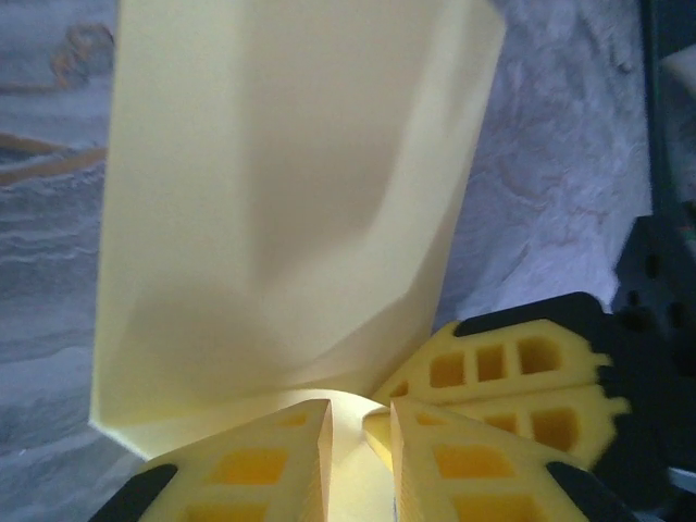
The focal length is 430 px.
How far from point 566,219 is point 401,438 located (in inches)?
6.72

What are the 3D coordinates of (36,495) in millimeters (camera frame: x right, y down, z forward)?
(-51, 38, 68)

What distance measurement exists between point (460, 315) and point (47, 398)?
12.3 cm

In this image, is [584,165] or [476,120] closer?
[476,120]

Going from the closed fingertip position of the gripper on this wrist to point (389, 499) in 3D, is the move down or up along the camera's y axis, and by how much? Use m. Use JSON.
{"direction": "down", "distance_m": 0.036}

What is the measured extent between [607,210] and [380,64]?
208 millimetres

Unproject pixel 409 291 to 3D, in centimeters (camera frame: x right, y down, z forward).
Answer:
(1.7, 0.9, 12.7)

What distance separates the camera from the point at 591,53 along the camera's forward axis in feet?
0.593

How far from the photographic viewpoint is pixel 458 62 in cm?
11.8

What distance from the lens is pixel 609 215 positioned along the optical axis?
0.254 meters

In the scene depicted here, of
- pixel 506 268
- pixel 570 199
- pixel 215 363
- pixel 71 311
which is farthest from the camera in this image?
pixel 570 199

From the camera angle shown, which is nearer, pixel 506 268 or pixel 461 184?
pixel 461 184

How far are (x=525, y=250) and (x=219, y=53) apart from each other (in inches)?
5.82

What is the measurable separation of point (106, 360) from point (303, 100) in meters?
0.060

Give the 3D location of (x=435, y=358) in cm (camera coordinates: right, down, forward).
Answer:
(2.3, 2.7, 12.1)

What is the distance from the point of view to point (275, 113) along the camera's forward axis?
8.2 centimetres

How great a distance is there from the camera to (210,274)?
8.1 centimetres

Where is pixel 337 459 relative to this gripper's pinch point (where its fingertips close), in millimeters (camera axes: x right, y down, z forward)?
(-6, 20, 24)

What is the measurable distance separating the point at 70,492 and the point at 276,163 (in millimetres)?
69

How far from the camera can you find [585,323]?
0.350ft

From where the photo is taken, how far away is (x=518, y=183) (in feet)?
0.528

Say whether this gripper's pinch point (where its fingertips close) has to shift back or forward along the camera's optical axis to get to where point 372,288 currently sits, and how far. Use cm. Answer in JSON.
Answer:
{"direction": "forward", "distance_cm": 2.2}

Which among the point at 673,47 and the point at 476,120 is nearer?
the point at 476,120

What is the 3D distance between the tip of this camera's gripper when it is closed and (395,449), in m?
0.011

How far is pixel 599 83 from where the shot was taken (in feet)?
0.641

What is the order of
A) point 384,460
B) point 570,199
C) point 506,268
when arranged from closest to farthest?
point 384,460 < point 506,268 < point 570,199

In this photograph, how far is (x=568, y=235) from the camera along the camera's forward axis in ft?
0.697
